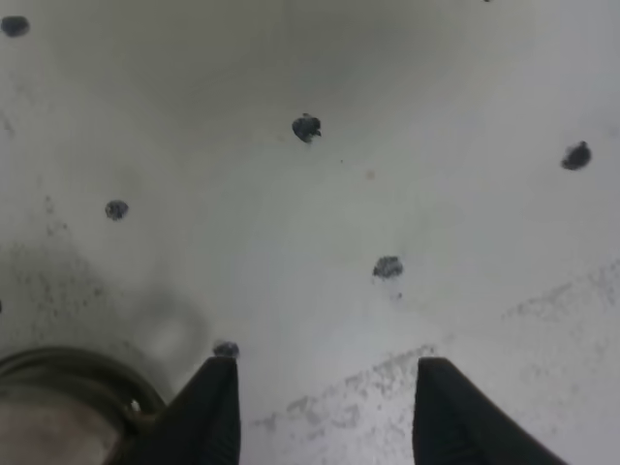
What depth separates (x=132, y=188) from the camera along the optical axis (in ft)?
0.762

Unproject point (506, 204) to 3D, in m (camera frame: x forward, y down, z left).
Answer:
(0.230, -0.008, -0.077)

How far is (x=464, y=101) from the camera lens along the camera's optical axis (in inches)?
8.95

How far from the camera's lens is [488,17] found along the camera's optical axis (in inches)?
8.87

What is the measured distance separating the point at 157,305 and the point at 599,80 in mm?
192

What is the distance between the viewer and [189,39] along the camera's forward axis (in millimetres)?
227

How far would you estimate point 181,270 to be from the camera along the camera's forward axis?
0.235m

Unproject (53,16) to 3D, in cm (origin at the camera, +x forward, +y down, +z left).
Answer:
(22.8, -8.0, 9.7)

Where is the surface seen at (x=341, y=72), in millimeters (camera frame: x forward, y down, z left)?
(227, -59, -13)

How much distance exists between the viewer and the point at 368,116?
0.748 ft

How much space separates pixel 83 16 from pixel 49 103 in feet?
0.116

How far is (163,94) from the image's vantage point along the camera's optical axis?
0.229 meters

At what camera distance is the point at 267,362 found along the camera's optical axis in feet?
0.778

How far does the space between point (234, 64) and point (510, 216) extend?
0.122 m

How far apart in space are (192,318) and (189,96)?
0.087 metres

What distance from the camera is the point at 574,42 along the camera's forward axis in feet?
0.739

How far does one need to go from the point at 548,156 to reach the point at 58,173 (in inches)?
7.49

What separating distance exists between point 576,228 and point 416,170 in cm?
6.6
